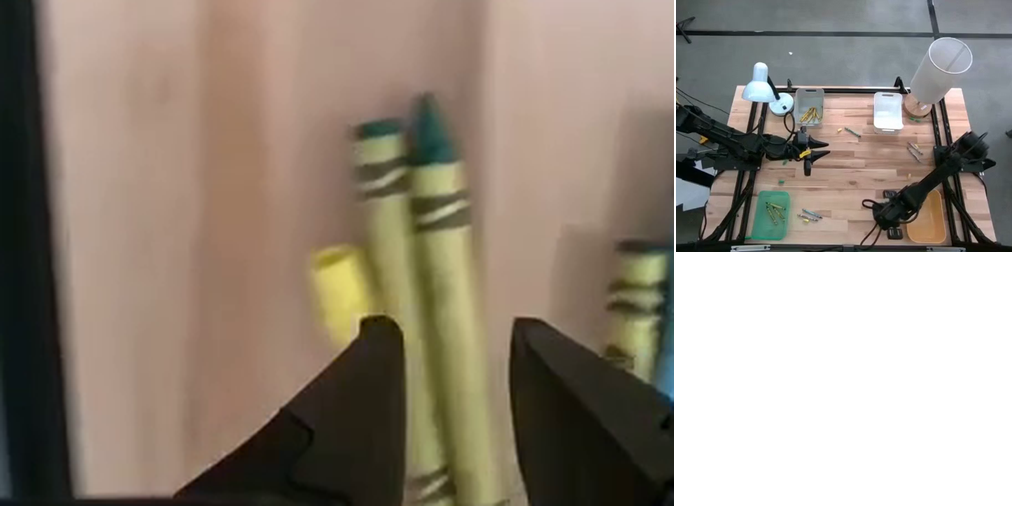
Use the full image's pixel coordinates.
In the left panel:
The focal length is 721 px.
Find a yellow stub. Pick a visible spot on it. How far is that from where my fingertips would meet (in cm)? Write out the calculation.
Where the fingertips would meet: pixel (469, 346), depth: about 10.9 cm
Yellow stub: pixel (337, 294), depth: about 13.6 cm
Ahead = object depth - fingertip depth = 13.6 - 10.9 = 2.7 cm
Right of the fingertips: about -2.2 cm
Down from the fingertips: about -0.5 cm
Straight-line distance = sqrt(ahead^2 + right^2 + down^2) = sqrt(2.7^2 + (-2.2)^2 + (-0.5)^2) = 3.5 cm
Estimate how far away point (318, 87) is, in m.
0.137
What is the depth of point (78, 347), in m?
0.161
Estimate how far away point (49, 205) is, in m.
0.156
